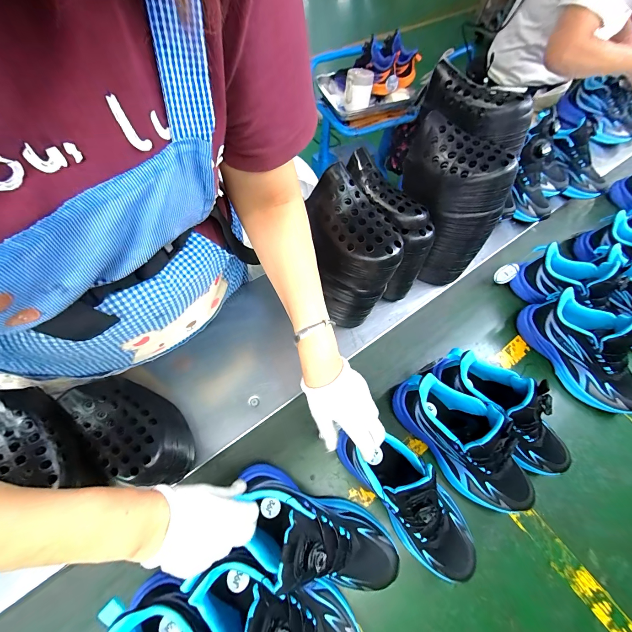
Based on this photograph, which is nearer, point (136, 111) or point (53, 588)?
point (136, 111)

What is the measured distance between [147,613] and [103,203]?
1.335ft

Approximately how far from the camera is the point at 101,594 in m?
0.396

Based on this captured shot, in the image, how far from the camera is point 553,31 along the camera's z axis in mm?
777

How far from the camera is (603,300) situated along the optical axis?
0.543 m

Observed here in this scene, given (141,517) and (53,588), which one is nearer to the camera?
(141,517)

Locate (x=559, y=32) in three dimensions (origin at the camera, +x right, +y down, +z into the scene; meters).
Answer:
(0.640, -0.746, 0.767)

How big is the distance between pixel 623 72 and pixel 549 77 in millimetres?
185

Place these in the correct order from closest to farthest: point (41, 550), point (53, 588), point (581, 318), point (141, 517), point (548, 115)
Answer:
1. point (41, 550)
2. point (141, 517)
3. point (53, 588)
4. point (581, 318)
5. point (548, 115)

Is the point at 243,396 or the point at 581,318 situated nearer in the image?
the point at 243,396

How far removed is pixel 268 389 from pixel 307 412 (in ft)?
0.250

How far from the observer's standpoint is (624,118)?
882 millimetres

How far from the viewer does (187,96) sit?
154 millimetres

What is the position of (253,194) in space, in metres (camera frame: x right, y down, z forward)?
(-0.065, -0.126, 0.301)

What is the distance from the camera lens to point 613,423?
1.730 feet

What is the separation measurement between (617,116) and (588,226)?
45.8cm

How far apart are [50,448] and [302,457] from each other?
31.4cm

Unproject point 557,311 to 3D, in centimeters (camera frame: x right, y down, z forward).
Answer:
(43.9, -0.9, 53.0)

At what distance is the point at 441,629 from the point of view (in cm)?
38.1

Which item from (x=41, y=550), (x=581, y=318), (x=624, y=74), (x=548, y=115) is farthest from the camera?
(x=624, y=74)

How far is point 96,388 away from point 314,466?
12.86 inches

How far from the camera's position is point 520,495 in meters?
0.418

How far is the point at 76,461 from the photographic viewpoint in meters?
0.335
